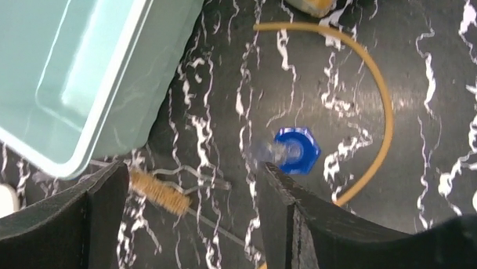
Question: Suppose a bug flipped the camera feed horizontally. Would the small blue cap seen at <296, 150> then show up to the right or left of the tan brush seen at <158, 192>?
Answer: Left.

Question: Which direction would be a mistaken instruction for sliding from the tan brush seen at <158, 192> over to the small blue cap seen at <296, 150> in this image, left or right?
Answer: Left.

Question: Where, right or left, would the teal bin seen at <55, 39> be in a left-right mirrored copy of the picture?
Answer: Right.

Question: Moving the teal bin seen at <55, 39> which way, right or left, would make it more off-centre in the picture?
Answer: Left.

